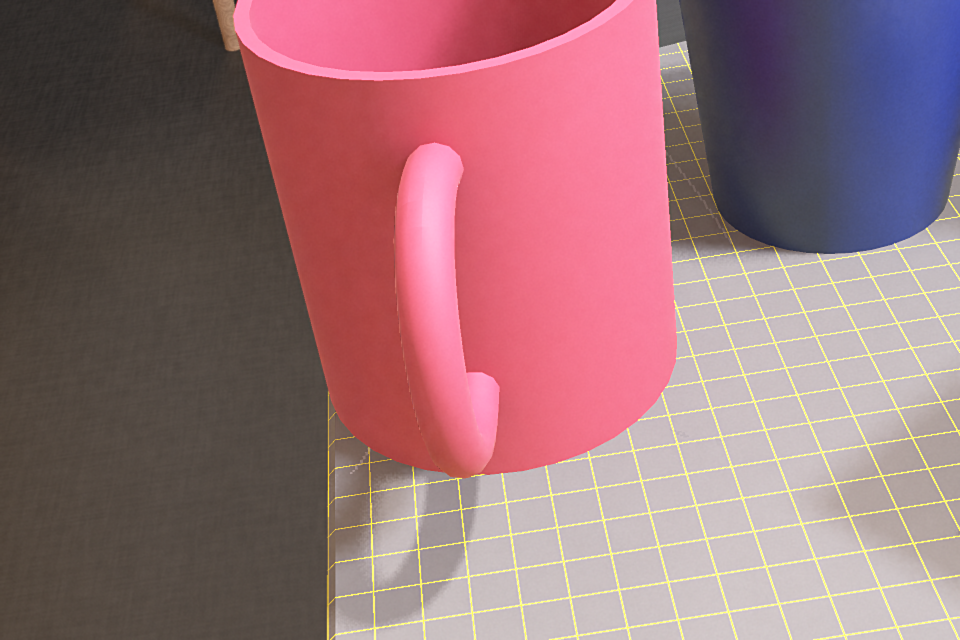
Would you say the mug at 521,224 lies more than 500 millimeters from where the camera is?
No
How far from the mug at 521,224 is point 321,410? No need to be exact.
1082 millimeters
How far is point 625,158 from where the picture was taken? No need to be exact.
260 millimeters
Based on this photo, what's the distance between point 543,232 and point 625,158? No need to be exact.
22 millimeters
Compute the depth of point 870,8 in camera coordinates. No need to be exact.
288 millimeters
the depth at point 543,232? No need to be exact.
256 millimeters
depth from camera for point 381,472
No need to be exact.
293 millimeters
